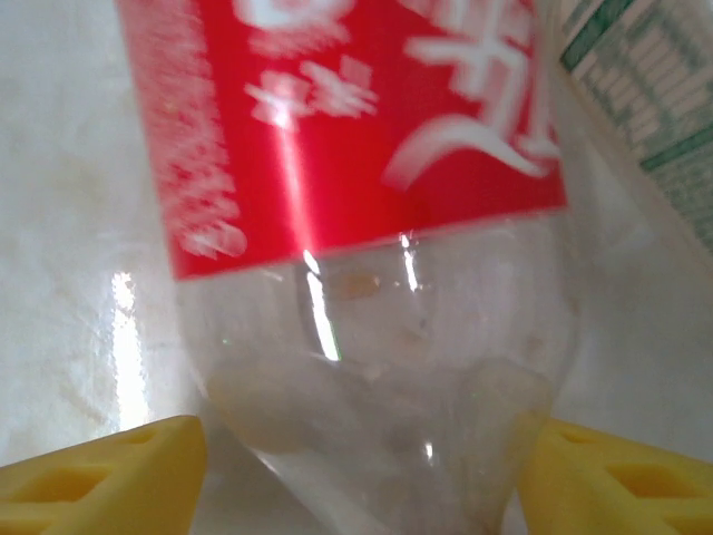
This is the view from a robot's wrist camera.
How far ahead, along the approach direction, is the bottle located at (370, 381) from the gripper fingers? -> 1.3cm
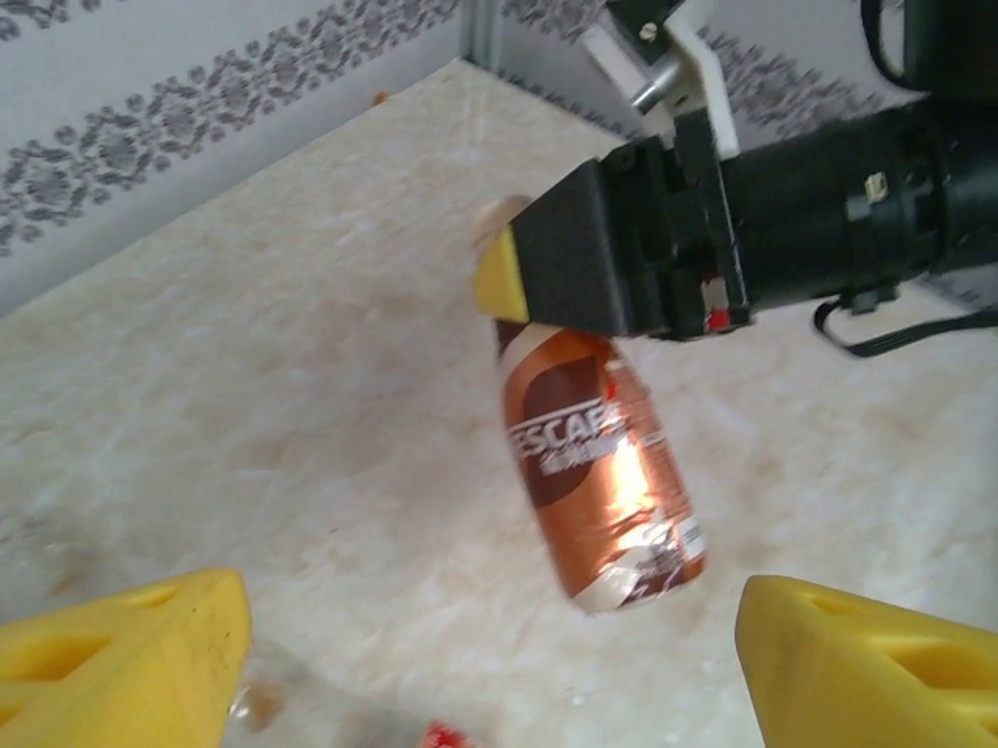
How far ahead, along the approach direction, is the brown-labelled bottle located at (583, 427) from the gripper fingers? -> 12.3cm
